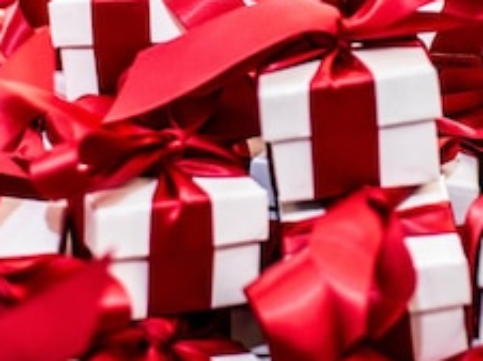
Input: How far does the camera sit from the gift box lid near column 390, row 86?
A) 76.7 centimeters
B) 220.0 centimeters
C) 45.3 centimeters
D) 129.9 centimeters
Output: A)
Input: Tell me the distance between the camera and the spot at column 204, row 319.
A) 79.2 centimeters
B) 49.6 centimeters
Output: A)
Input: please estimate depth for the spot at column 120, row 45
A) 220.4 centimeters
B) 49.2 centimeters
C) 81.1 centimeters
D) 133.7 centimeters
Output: C)
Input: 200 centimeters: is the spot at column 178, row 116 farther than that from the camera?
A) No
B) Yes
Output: A)
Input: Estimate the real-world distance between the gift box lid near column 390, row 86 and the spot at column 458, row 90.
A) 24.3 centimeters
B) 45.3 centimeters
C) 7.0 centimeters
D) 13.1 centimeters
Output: C)
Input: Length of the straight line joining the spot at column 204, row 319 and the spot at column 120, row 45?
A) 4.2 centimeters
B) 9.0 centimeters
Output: B)
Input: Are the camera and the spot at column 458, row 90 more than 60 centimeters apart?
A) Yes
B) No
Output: A)
